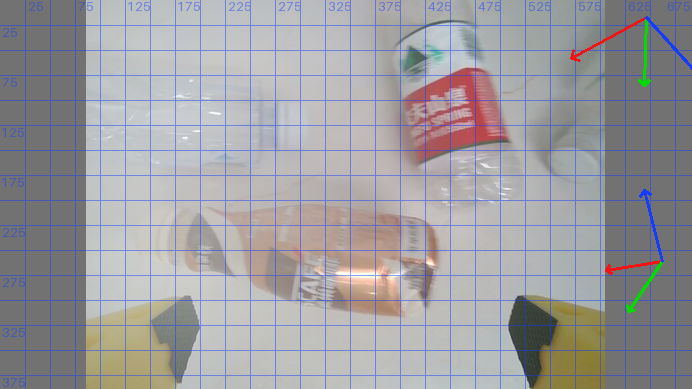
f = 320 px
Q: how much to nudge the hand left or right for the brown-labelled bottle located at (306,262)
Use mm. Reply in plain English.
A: I'd say 22 millimeters to the left.
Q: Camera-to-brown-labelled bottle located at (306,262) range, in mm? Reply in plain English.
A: Maybe 162 millimeters.
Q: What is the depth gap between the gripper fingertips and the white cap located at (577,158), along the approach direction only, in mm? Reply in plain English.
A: Close to 169 millimeters.
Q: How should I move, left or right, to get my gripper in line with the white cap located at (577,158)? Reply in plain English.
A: Should be right.
